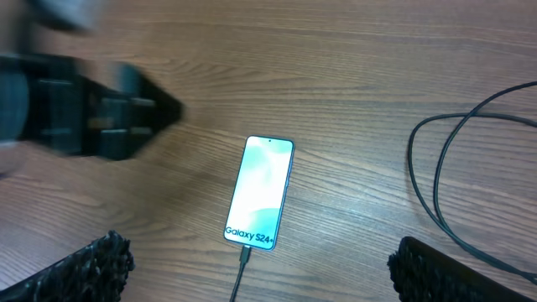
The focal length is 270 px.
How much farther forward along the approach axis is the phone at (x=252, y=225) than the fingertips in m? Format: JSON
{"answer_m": 0.230}

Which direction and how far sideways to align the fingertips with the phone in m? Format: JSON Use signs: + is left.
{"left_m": 0.020}

